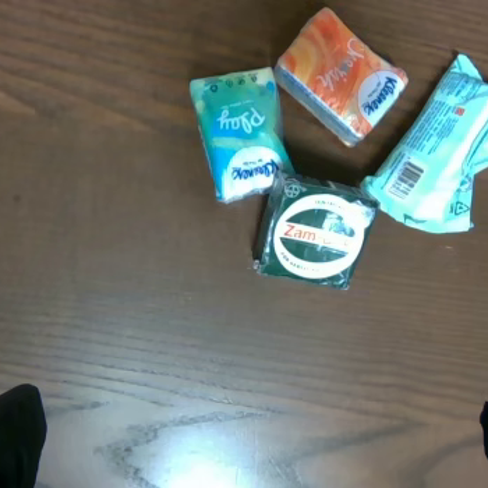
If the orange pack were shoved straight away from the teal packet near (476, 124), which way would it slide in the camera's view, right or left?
Left

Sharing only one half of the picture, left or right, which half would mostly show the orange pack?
Right

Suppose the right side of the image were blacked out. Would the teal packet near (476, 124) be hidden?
Yes

